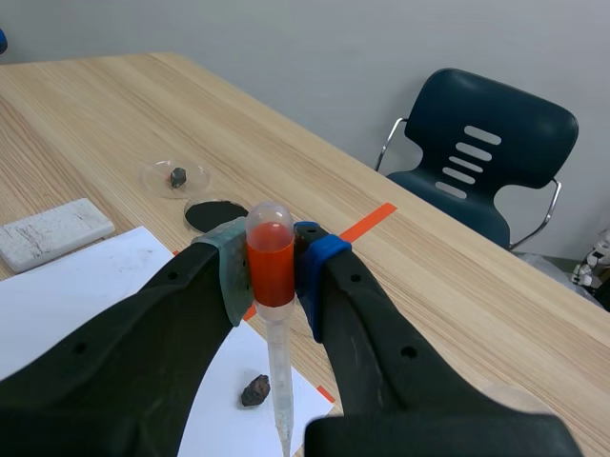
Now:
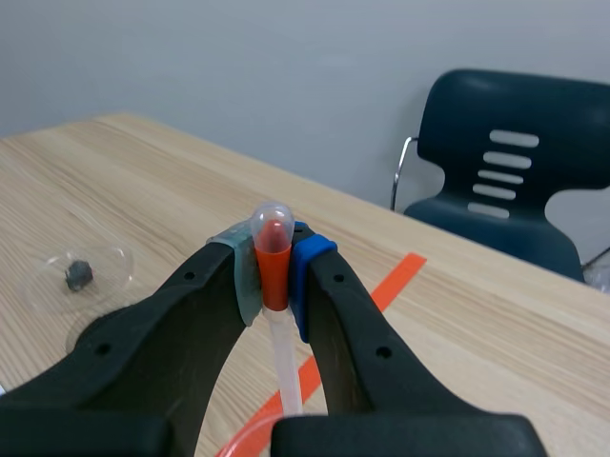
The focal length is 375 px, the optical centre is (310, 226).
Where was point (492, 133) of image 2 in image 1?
[466, 128]
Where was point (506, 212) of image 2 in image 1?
[464, 194]
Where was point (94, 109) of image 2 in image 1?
[132, 38]
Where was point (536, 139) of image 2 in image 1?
[499, 139]
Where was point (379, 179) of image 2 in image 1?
[370, 146]
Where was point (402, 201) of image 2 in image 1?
[385, 169]
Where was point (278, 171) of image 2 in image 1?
[302, 129]
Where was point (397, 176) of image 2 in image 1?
[385, 148]
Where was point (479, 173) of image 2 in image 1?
[450, 158]
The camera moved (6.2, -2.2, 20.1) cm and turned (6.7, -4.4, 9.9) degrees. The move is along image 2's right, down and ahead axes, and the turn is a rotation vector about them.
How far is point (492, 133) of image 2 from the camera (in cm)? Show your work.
Match in image 1: (466, 128)
Lens distortion: small
Without the rotation = (466, 128) rotated by (-6.7, 4.4, -9.9) degrees = (480, 143)
Disparity in x = 480 - 492 = -12 px
Pixels from centre = 480 - 310 = 170 px
Depth = (focal length · move right - pixels from centre · move ahead) / disparity = (375 · 6.2 - 170 · 20.1) / (-12) = (2325 - 3417) / (-12) = -1092 / (-12) = 91.0 cm
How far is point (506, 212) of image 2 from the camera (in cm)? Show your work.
Match in image 1: (464, 194)
Lens distortion: small
Without the rotation = (464, 194) rotated by (-6.7, 4.4, -9.9) degrees = (493, 208)
Disparity in x = 493 - 506 = -13 px
Pixels from centre = 493 - 310 = 183 px
Depth = (focal length · move right - pixels from centre · move ahead) / disparity = (375 · 6.2 - 183 · 20.1) / (-13) = (2325 - 3678.3) / (-13) = -1353.3 / (-13) = 104.1 cm
